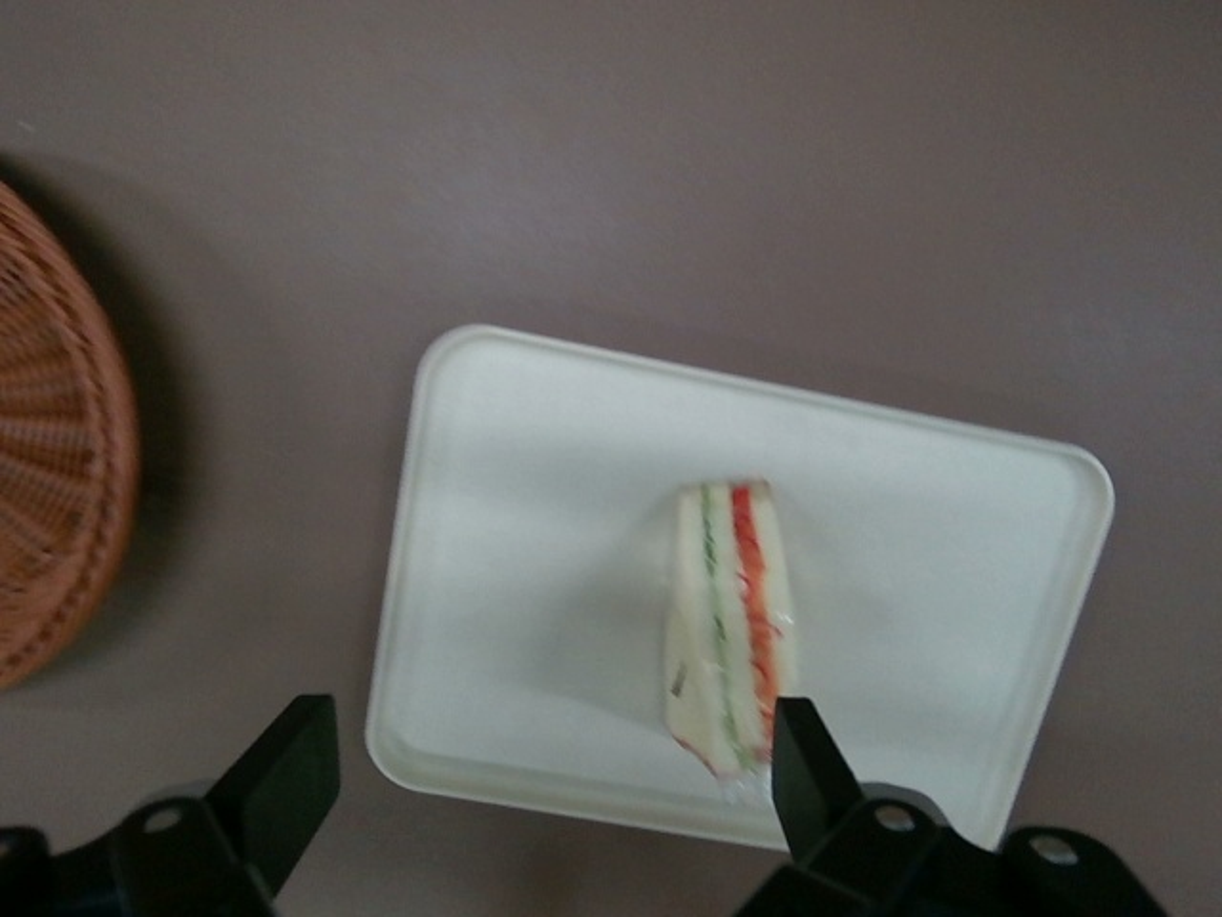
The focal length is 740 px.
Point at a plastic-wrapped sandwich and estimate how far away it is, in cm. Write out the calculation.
Location: (732, 612)
Edge pixels: (729, 482), (729, 778)
Span in the image = 778 - 482 = 296 px
Actual span ≈ 14.8 cm
Depth = focal length × actual span / span in the image = 740 × 14.8 / 296 = 37.0 cm
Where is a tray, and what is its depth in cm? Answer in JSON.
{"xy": [944, 539], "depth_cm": 41.1}
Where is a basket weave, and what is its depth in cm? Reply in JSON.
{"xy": [69, 449], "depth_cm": 37.8}
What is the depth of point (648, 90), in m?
0.363
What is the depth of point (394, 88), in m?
0.361
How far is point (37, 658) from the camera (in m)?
0.355
